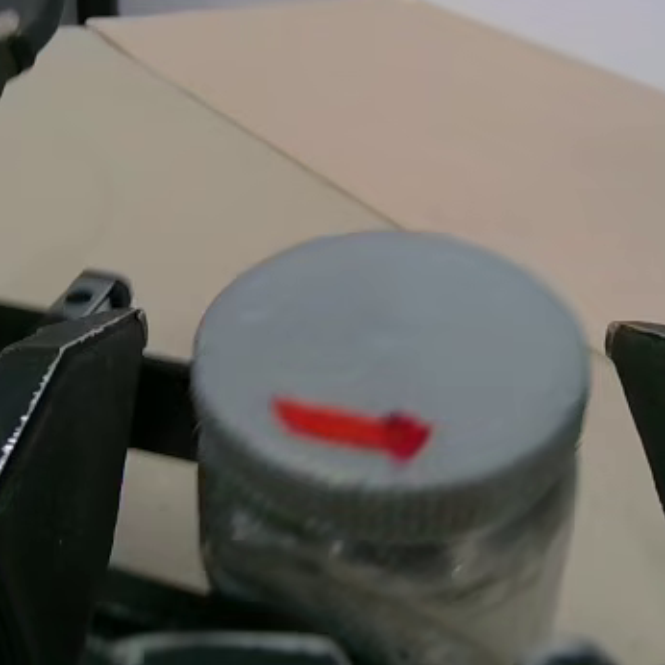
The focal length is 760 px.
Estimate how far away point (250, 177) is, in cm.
46.9
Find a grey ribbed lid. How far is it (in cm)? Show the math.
Position in the image: (381, 321)
Opposite edges: (193, 387), (587, 387)
Apparent span = 587 - 193 = 394 px
Real span ≈ 4.6 cm
Depth = focal length * real span / apparent span = 760 * 4.6 / 394 = 8.9 cm
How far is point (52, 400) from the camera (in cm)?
7.0
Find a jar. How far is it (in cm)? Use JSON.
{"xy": [391, 379], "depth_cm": 8.6}
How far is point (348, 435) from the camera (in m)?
0.080
